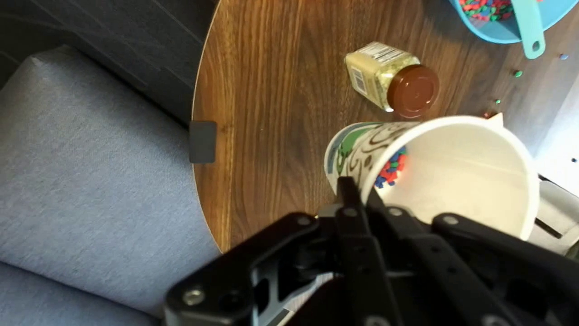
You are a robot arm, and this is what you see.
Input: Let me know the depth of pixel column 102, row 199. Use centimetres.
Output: 103.3 centimetres
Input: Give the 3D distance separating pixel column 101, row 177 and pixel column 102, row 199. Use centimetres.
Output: 7.7 centimetres
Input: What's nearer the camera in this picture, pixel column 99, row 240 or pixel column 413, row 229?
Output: Pixel column 413, row 229
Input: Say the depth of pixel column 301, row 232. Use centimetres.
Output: 11.3 centimetres
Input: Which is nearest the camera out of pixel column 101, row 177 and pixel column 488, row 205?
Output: Pixel column 488, row 205
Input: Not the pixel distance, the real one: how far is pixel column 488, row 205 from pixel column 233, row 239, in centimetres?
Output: 33.5 centimetres
